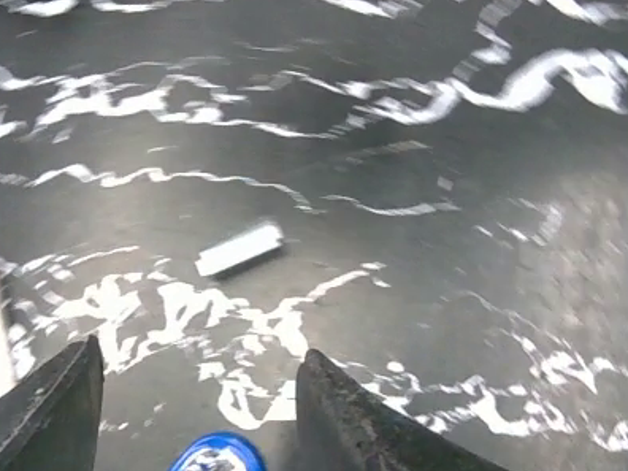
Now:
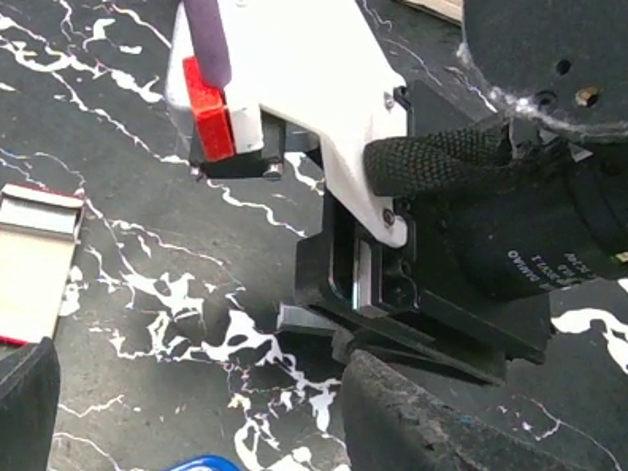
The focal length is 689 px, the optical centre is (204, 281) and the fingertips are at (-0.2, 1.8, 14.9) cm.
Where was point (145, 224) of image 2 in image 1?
[54, 251]
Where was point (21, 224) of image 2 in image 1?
out of view
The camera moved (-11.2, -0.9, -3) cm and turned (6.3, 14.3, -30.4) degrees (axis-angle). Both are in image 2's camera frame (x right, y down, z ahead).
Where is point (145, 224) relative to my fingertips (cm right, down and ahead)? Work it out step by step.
Match in image 1: (54, 251)
Lens distortion: small
Corrected for the turn = (54, 251) rotated by (-6.3, -14.3, 30.4) degrees = (-111, 199)
Disparity in x = -111 - 145 = -256 px
Pixels from centre = -111 - 204 = -315 px
Depth = (focal length × move right - pixels from centre × move ahead) / disparity = (689 × (-11.2) - (-315) × (-3)) / (-256) = (-7716.8 - 945) / (-256) = -8661.8 / (-256) = 33.8 cm
Right of the camera = (x - centre x) × depth / focal length = (145 - 204) × 33.8 / 689 = -2.9 cm
Down from the camera = (y - centre y) × depth / focal length = (224 - 281) × 33.8 / 689 = -2.8 cm
Offset = (right, down, depth) - fingertips = (-2.9, -2.8, 33.8) - (-0.2, 1.8, 14.9) = (-2.7, -4.6, 18.9) cm
If I closed now, would that point be between the fingertips? no
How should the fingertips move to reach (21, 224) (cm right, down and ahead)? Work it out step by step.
Match in image 1: out of view, so can't triangulate
Depth by eye ≈ 31.8 cm
Right of the camera = (x - centre x) × depth / focal length = (21 - 204) × 31.8 / 689 = -8.4 cm
Down from the camera = (y - centre y) × depth / focal length = (224 - 281) × 31.8 / 689 = -2.6 cm
Offset = (right, down, depth) - fingertips = (-8.4, -2.6, 31.8) - (-0.2, 1.8, 14.9) = (-8.2, -4.4, 16.9) cm
If I closed now, would that point be between the fingertips? no
